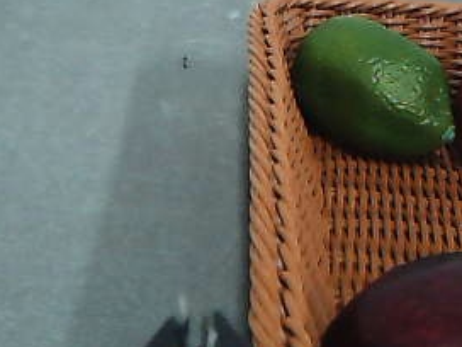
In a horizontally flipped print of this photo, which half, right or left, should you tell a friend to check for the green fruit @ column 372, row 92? Left.
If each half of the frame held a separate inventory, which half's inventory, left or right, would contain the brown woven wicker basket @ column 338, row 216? Right.
